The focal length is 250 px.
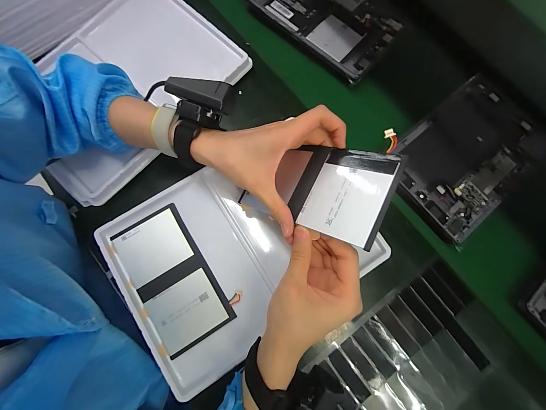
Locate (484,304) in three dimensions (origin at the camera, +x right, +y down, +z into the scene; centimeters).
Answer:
(29.6, 14.0, 34.6)

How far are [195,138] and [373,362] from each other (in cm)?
36.3

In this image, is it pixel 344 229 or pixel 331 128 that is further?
pixel 331 128

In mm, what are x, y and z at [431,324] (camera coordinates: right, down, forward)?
(218, 165, 340)

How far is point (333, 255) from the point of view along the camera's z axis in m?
0.256

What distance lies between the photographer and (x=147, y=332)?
1.014 feet

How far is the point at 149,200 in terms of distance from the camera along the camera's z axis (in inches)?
13.04

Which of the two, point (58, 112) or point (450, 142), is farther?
point (450, 142)

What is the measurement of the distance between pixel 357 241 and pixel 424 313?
228mm

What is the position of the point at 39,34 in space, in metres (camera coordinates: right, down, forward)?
(-0.362, -0.264, 0.381)

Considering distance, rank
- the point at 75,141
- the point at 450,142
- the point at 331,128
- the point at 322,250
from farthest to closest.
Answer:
the point at 450,142 → the point at 75,141 → the point at 322,250 → the point at 331,128

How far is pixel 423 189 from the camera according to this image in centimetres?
37.2

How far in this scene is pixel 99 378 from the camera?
0.237 meters

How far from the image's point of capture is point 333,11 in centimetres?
43.2

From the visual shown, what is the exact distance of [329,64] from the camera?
0.416 meters

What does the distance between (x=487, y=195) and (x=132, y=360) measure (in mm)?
527

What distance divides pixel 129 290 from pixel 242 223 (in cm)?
16.8

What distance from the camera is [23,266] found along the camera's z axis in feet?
0.683

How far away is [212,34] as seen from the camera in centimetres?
40.4

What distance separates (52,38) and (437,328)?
2.384 feet

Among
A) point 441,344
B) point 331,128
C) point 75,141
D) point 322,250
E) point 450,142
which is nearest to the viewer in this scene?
point 331,128

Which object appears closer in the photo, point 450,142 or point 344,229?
point 344,229

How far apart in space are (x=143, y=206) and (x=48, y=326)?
0.540 ft
